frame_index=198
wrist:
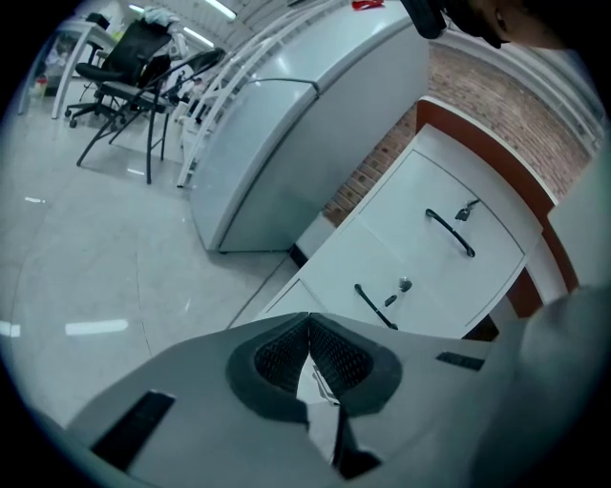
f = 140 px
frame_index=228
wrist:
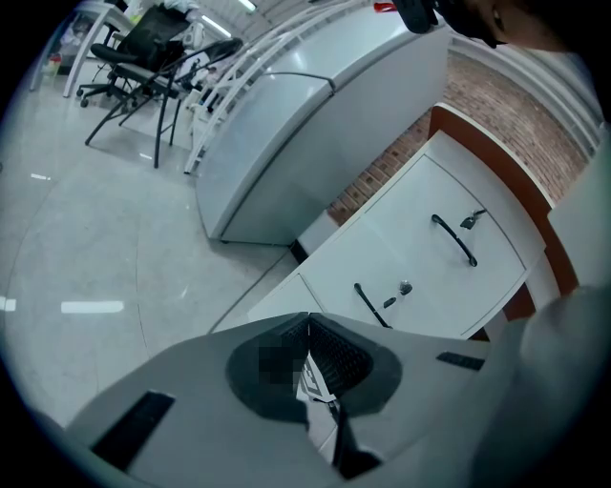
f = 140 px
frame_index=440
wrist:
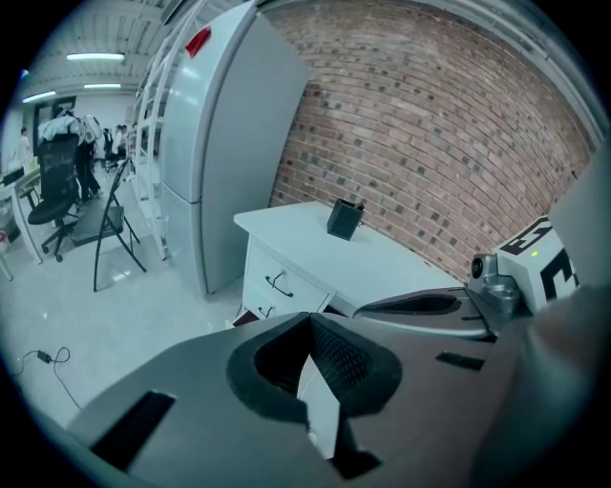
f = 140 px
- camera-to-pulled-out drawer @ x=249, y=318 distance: 67.5 cm
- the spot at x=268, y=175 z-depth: 80.9 cm
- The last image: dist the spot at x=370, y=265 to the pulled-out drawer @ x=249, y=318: 64.4 cm
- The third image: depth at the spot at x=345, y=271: 34.8 cm
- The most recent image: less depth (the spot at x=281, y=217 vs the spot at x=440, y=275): the spot at x=281, y=217
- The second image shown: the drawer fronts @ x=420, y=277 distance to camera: 20.3 cm
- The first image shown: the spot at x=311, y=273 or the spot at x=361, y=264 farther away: the spot at x=311, y=273
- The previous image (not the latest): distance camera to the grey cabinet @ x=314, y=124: 36.0 cm
